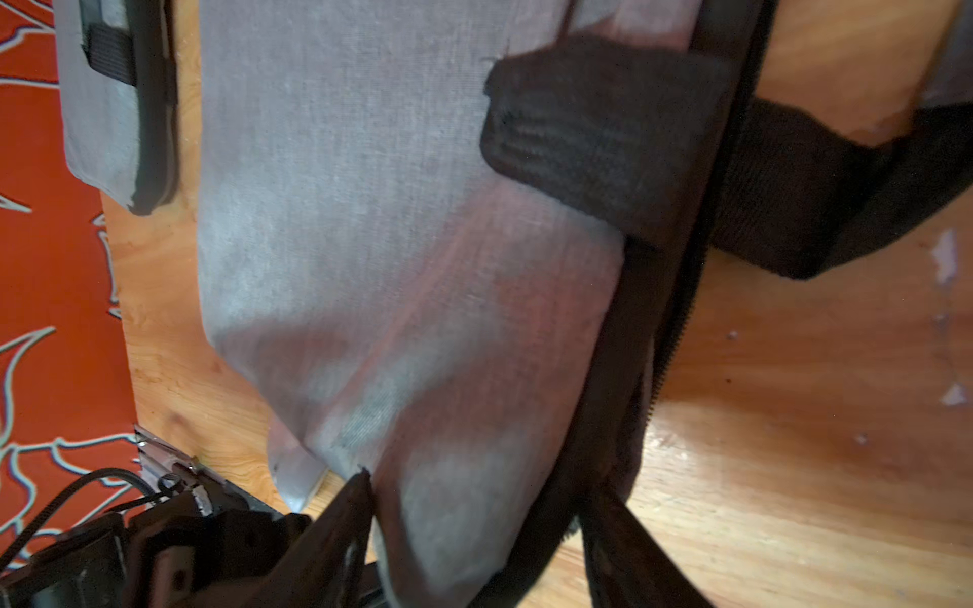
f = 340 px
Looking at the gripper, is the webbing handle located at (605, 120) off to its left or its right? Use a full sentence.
Relative to my fingers, the webbing handle located at (605, 120) is on my right.
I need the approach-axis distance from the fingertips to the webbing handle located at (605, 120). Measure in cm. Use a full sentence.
In the pointing direction, the distance still to close between the jaws and the webbing handle located at (605, 120) is 2.5 centimetres.
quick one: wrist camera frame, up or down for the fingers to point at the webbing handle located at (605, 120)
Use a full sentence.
To aim directly at the webbing handle located at (605, 120), the end effector must shift, in its own camera frame, up.
